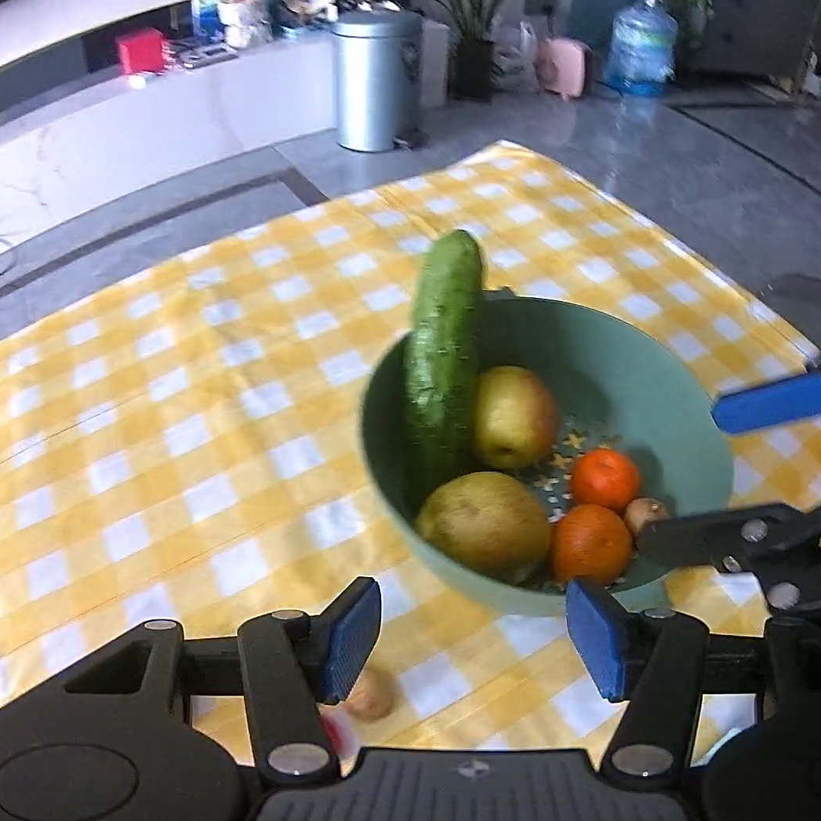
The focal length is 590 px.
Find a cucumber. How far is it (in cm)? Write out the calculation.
Pixel: (441, 352)
Edge pixels: (405, 365), (477, 369)
Apparent size = sqrt((477 - 405)**2 + (369 - 365)**2) = 72 px
Physical size ~ 3.8 cm
Depth = focal length * physical size / apparent size = 590 * 3.8 / 72 = 31.1 cm
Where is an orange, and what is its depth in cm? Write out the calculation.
Pixel: (607, 476)
Edge pixels: (572, 471), (639, 487)
Apparent size = sqrt((639 - 572)**2 + (487 - 471)**2) = 69 px
Physical size ~ 4.0 cm
Depth = focal length * physical size / apparent size = 590 * 4.0 / 69 = 34.2 cm
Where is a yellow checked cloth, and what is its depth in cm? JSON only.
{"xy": [154, 452], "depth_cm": 35.7}
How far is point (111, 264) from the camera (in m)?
1.132
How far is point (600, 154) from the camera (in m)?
1.610
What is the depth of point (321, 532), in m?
0.333
